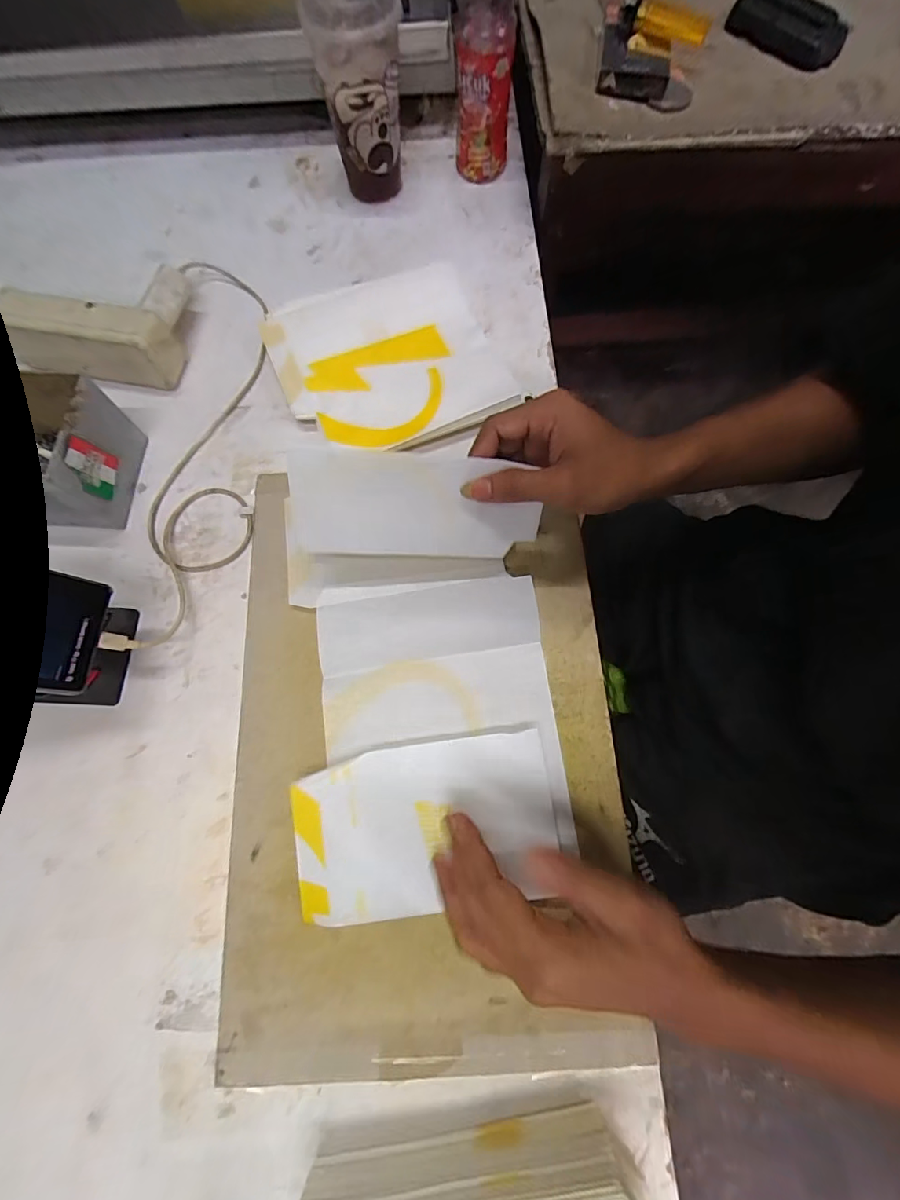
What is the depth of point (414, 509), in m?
0.32
